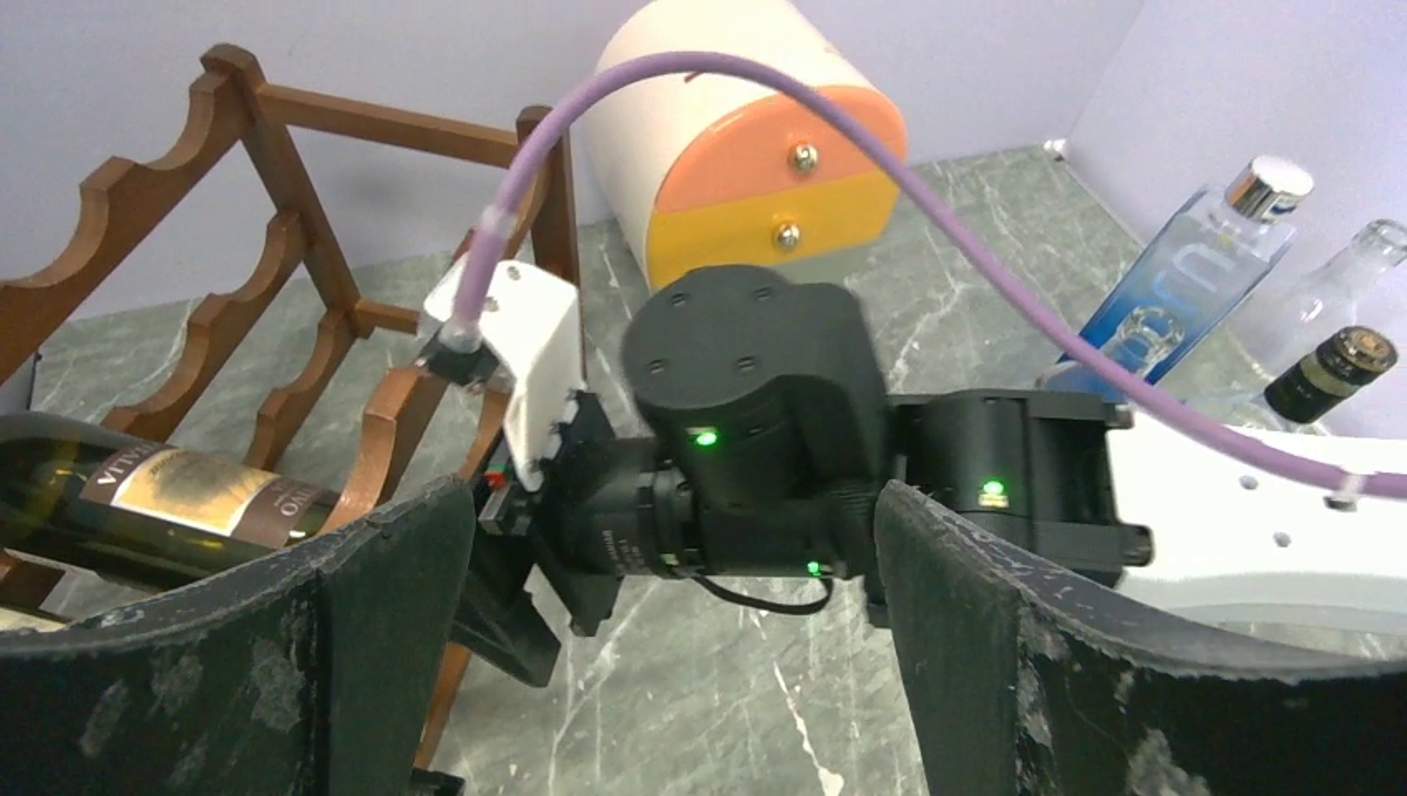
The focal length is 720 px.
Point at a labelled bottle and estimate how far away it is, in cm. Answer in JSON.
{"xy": [1223, 239], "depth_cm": 40.8}
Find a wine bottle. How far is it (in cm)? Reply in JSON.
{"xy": [148, 513], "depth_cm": 34.7}
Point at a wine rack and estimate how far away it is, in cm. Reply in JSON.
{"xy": [246, 108], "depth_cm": 46.1}
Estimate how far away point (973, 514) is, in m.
0.225
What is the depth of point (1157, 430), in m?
0.229
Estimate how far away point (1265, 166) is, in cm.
39.3
